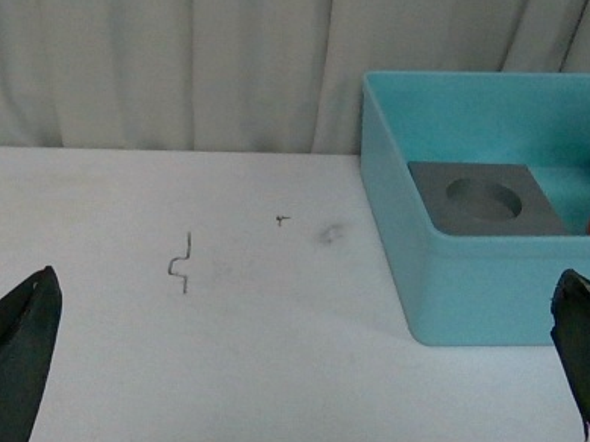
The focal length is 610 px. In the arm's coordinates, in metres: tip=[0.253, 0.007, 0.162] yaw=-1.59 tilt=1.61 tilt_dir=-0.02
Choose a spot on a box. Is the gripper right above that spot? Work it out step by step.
Box: at (483, 293)
Where the gripper would land: below the picture
Error right in the picture ≈ 0.154 m
Error up in the picture ≈ 0.215 m
Picture right, in the arm's axes = (cos(yaw), sin(yaw)) = (cos(-1.59), sin(-1.59)) = (-0.019, -1.000)
Picture up, in the arm's axes = (-sin(yaw), cos(yaw)) = (1.000, -0.019)
Move = error right × picture right + error up × picture up = 0.154 × (-0.019, -1.000) + 0.215 × (1.000, -0.019) = (0.212, -0.158) m
Target = tip + move = (0.253, 0.007) + (0.212, -0.158) = (0.465, -0.151) m
Distance to move = √(0.212² + (-0.158)²) = 0.264 m
Lined up (within 0.02 m)? 0.264 ≥ 0.02, so no
